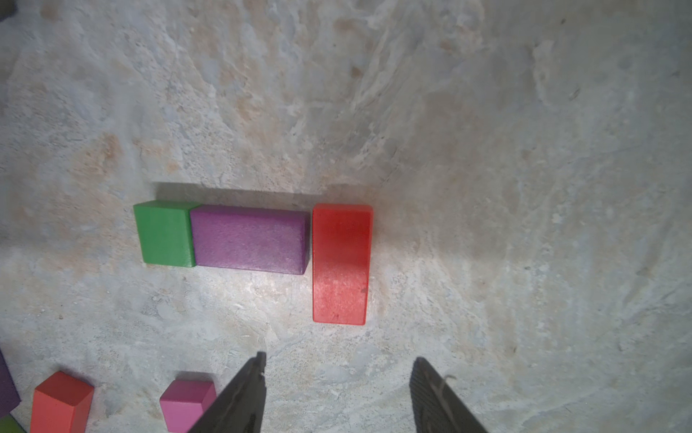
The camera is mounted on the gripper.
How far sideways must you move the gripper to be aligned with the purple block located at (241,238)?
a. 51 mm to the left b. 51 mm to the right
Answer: a
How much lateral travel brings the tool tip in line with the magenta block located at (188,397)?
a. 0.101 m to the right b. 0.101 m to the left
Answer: b
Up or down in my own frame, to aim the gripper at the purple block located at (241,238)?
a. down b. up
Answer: b
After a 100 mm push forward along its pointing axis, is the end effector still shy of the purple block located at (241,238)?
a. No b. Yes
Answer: a
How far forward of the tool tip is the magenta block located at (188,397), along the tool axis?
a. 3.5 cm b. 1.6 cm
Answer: a
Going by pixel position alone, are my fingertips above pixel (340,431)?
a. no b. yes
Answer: b
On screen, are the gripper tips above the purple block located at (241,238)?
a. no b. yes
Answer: a
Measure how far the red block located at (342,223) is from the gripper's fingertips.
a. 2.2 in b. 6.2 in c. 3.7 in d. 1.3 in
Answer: a
